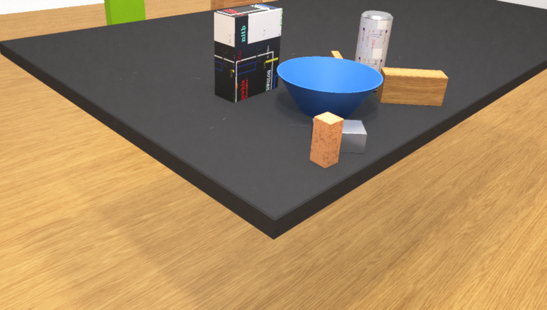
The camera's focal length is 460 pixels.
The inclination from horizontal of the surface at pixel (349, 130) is 2°.
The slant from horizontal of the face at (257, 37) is 90°.
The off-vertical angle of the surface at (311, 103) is 33°.
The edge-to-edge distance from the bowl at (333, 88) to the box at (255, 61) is 3 cm.
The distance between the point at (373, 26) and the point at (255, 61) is 20 cm.
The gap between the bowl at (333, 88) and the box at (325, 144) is 7 cm.
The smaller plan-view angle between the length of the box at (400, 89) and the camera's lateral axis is 1°.
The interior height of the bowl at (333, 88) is 6 cm.
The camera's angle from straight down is 61°.
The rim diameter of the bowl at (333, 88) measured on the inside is 16 cm.
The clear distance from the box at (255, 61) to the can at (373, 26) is 14 cm.
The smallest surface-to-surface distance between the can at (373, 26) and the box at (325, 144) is 25 cm.
